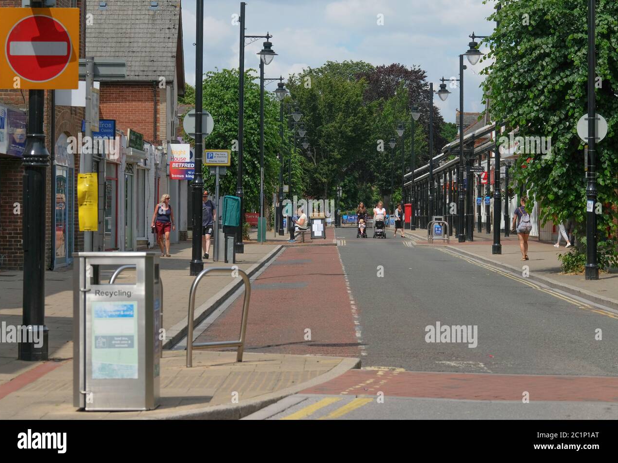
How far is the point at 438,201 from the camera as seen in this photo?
65.1 metres

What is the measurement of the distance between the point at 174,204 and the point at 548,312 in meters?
30.8

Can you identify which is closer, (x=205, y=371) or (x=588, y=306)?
(x=205, y=371)

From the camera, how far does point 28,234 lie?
939cm

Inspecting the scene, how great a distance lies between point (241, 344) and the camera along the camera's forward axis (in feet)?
31.1

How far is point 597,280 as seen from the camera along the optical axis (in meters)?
20.3

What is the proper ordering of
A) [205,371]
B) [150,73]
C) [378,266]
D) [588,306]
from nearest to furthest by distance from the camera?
[205,371]
[588,306]
[378,266]
[150,73]

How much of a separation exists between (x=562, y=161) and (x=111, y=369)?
52.1ft

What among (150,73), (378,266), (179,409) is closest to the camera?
(179,409)

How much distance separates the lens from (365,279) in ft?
68.6

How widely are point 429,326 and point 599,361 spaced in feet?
10.0

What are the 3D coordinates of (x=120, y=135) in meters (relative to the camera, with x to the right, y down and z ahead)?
(-6.17, -3.14, 30.10)

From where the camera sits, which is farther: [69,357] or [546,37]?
[546,37]

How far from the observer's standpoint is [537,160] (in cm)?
2118

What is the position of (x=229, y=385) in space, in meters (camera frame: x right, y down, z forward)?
(-0.71, 1.37, 8.17)

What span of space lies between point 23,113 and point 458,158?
1144 inches

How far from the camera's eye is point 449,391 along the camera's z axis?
27.1 ft

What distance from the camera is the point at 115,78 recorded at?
11389 mm

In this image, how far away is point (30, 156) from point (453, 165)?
42967 mm

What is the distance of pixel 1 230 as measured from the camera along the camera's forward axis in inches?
821

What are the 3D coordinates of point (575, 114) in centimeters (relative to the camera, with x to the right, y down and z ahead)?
(599, -263, 2065)

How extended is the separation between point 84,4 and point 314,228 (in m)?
24.4

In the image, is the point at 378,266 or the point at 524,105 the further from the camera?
the point at 378,266
